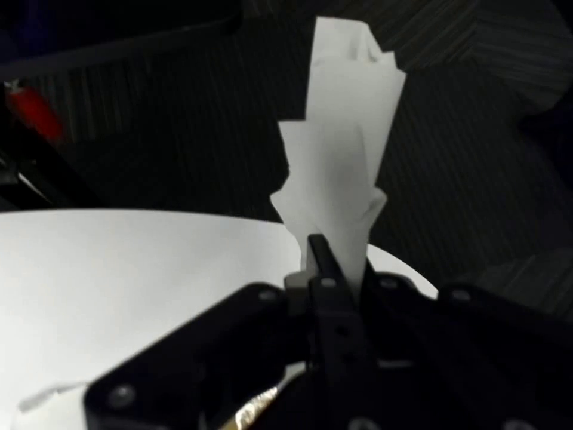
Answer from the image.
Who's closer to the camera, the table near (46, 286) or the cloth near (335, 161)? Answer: Looks like the cloth.
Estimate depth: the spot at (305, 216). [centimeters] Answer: About 16.9 centimeters from the camera.
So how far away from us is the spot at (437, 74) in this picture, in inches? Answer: Roughly 62.0 inches.
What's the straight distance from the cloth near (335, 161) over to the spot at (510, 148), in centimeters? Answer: Close to 154.3 centimeters.
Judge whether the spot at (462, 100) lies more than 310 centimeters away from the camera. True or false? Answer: false
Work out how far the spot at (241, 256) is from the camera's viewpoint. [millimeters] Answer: The camera is 377 millimeters from the spot at (241, 256).
